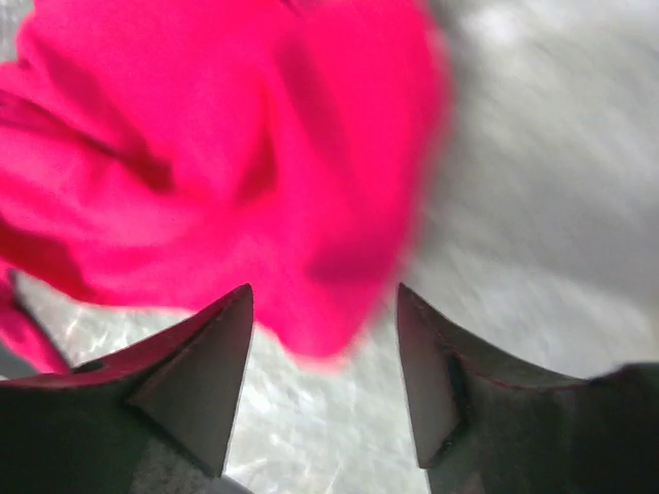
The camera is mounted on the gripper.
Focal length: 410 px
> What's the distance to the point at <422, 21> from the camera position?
Its depth is about 12.4 centimetres.
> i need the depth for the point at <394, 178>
The depth is 15.1 centimetres.
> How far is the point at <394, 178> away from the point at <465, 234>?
Just about 4.0 centimetres.
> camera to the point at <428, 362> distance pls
Its depth is about 9.5 centimetres.
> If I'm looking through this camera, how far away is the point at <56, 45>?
I'd say 17.4 centimetres.
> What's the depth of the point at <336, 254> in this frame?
Roughly 16.9 centimetres.
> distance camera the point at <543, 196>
Somewhere near 14.5 centimetres.
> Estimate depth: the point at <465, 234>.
Approximately 16.5 centimetres.
